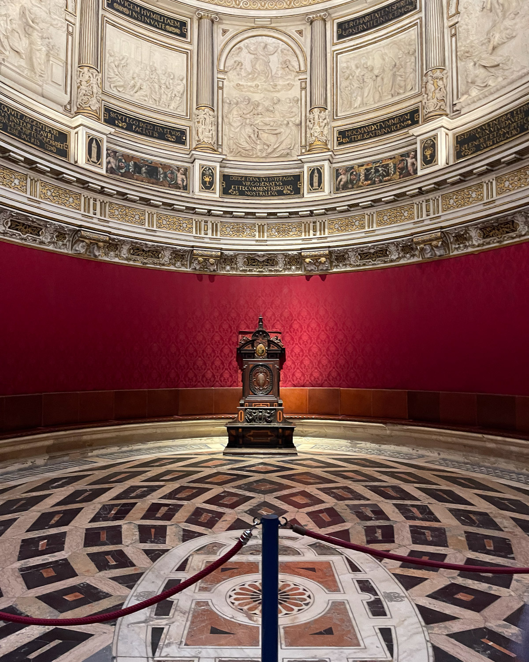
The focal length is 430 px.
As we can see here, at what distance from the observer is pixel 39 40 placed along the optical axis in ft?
27.1

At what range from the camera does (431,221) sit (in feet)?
27.9

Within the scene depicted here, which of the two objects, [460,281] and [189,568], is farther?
[460,281]

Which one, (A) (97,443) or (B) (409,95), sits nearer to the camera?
(A) (97,443)

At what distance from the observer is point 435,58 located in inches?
351

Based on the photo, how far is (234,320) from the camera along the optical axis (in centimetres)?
1004

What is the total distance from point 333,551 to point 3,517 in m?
3.42

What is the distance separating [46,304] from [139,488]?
4.05 m

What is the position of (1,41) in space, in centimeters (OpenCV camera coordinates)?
(-464, -510, 763)

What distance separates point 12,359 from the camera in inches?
287

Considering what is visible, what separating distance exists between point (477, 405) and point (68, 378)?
24.6ft

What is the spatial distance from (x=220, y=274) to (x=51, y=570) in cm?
745

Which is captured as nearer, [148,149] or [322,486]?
[322,486]

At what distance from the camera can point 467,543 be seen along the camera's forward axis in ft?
12.8

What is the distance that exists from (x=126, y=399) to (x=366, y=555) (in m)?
6.41

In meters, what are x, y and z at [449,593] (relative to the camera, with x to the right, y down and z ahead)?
(1.30, 1.84, 3.05)

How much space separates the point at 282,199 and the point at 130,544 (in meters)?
8.48

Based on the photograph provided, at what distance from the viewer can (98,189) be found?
855 centimetres

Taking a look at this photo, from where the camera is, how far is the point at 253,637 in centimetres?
254

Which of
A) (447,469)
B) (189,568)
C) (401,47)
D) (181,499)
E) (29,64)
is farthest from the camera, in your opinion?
(401,47)

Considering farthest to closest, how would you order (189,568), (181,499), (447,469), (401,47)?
1. (401,47)
2. (447,469)
3. (181,499)
4. (189,568)

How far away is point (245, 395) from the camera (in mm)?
8703

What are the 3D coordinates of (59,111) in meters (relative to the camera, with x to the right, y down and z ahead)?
(-4.00, -4.29, 8.47)
